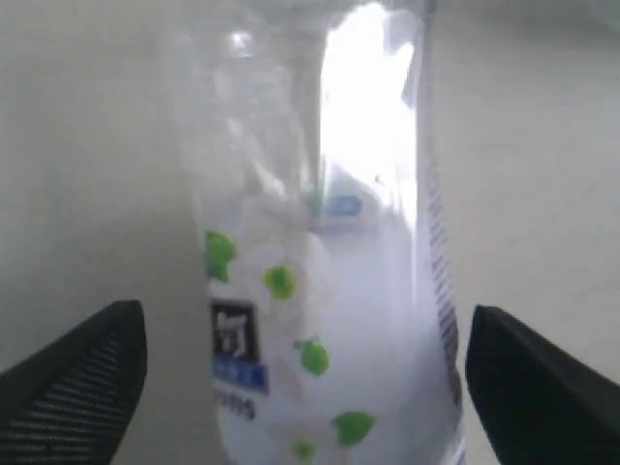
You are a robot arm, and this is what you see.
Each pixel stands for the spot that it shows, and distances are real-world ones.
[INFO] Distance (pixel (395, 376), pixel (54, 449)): 6 cm.
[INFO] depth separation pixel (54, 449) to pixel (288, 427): 2 cm.
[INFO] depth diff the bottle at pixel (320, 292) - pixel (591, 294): -7 cm.
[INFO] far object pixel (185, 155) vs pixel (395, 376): Pixel (185, 155).
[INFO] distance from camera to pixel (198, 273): 16 cm.
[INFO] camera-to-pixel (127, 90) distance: 15 cm.
